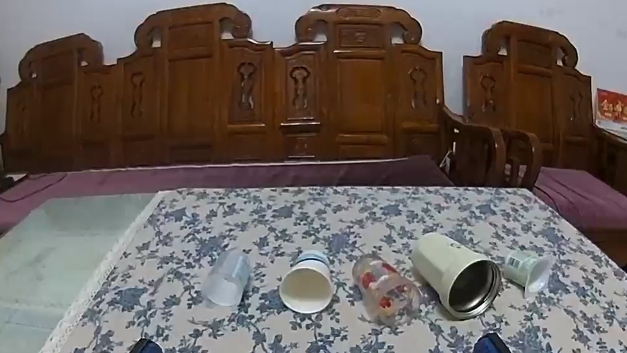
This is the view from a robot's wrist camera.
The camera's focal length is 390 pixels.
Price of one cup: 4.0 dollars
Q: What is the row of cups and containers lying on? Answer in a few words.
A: A floral tablecloth
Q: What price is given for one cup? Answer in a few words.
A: 4.0 dollars
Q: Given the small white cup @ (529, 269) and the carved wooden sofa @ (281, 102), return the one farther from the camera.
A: It's the carved wooden sofa.
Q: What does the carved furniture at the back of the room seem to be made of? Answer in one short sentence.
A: It seems to be made of polished brown wood.
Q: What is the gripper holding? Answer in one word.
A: Nothing
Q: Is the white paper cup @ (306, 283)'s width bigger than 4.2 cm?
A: Yep
